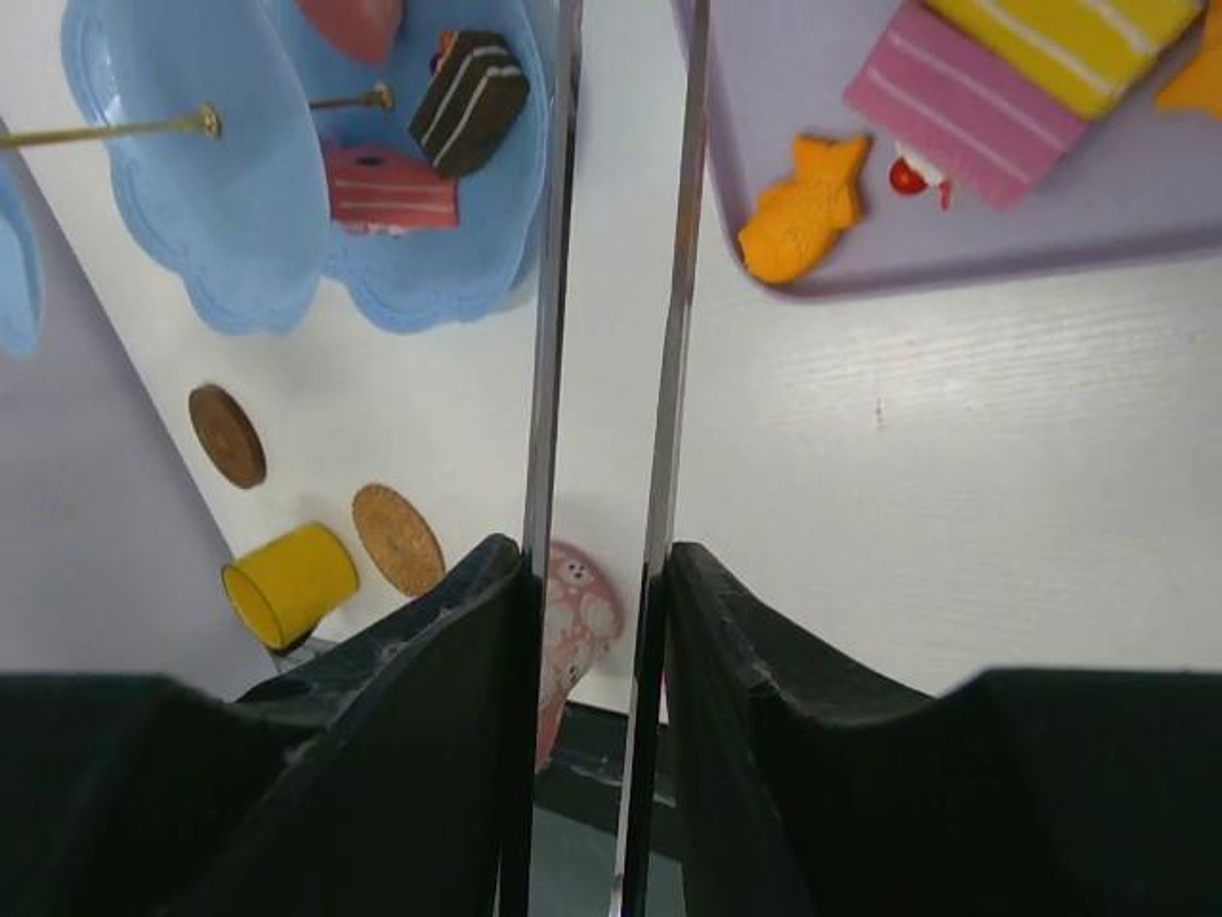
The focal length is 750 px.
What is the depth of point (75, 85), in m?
0.371
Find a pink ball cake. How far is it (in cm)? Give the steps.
Position in the image: (930, 86)
Edge pixels: (874, 46), (1048, 170)
Span in the image = sqrt((1048 - 874)^2 + (170 - 46)^2) = 214 px
Real span ≈ 6.4 cm
Depth = focal length * real span / span in the image = 750 * 6.4 / 214 = 22.4 cm
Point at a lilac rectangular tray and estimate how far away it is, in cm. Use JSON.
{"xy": [1135, 191], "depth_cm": 23.1}
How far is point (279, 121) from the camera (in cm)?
30.6
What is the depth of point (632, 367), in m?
0.389
